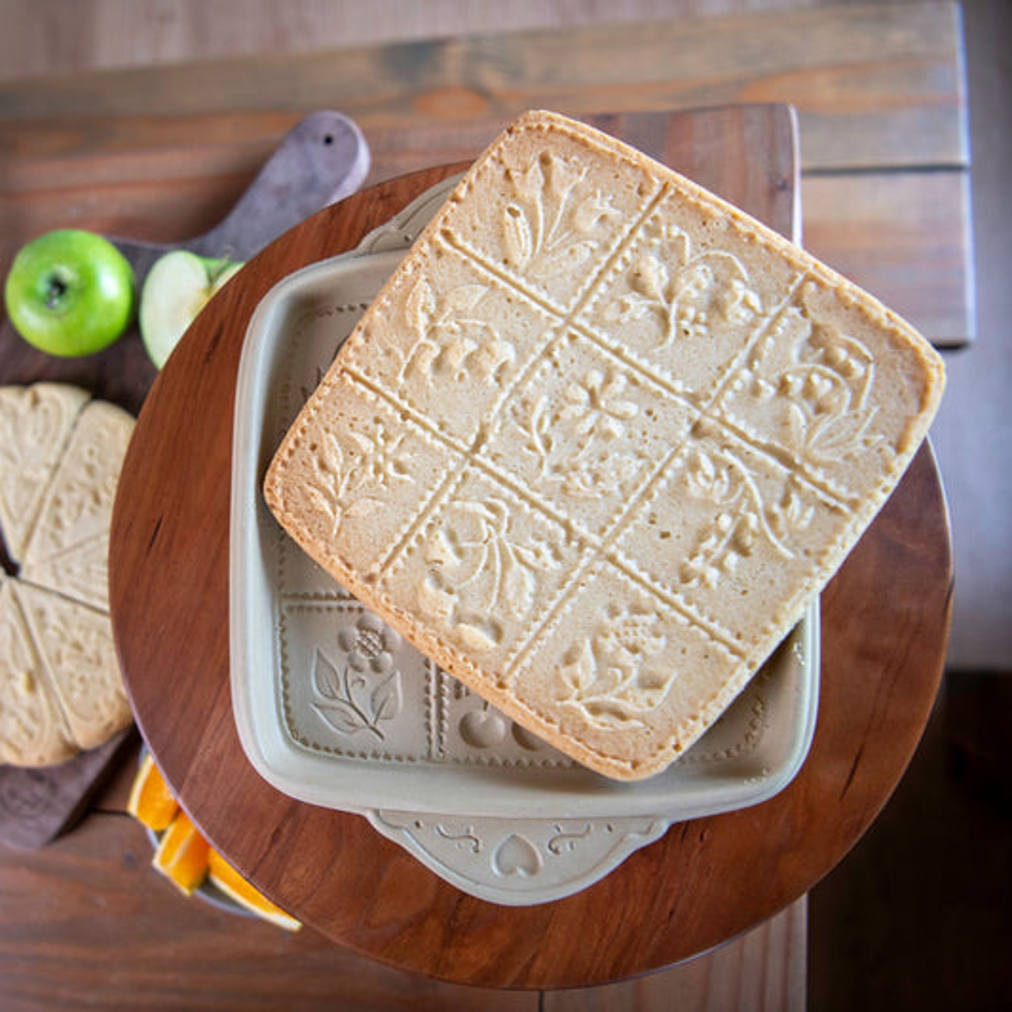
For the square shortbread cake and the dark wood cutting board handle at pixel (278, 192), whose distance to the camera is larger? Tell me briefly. Probably the dark wood cutting board handle.
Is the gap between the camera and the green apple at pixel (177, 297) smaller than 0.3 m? Nope.
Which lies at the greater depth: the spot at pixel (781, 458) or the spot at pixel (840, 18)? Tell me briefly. The farther one is the spot at pixel (840, 18).
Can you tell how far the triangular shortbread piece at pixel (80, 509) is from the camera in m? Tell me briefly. Maybe 0.661 m.
